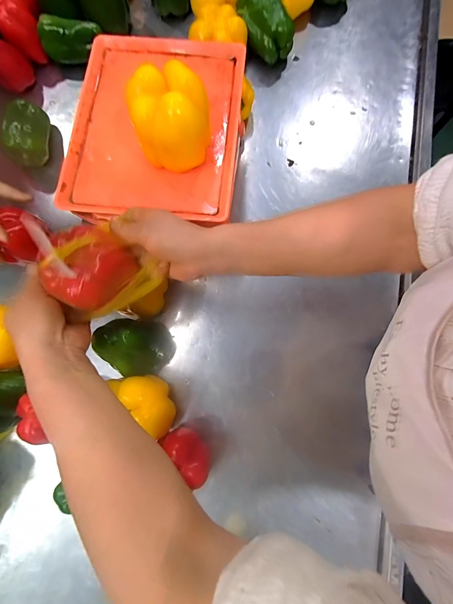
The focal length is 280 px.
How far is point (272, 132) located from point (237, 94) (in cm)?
14.3

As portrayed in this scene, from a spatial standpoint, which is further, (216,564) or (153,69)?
(153,69)

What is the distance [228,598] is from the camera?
14.9 centimetres

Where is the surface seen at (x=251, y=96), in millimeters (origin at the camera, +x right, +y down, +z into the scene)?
(45, -371, 503)

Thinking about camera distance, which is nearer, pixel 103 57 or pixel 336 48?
pixel 103 57

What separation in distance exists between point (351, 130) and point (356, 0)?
300mm

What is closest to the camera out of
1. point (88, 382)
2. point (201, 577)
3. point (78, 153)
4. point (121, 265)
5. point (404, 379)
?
point (201, 577)

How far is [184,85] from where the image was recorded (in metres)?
0.31

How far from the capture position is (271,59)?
0.55 metres

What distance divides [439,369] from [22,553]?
1.905 ft

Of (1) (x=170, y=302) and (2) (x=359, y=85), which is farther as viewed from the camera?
(2) (x=359, y=85)

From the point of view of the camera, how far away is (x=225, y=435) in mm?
429

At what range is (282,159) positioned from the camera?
0.52m

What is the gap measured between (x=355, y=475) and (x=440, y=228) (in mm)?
370

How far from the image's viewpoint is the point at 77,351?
286mm

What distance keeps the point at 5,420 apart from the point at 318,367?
46.8 cm

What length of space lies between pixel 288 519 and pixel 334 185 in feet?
1.82

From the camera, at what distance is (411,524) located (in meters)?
0.19

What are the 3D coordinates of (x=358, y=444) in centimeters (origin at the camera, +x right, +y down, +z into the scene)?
(20.6, 22.2, 43.5)

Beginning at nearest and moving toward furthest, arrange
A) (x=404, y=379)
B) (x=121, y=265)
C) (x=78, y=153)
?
(x=404, y=379)
(x=121, y=265)
(x=78, y=153)

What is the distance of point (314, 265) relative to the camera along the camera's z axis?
301 millimetres

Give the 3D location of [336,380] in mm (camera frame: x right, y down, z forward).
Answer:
(184, 132, 466)

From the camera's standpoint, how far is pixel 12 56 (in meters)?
0.53
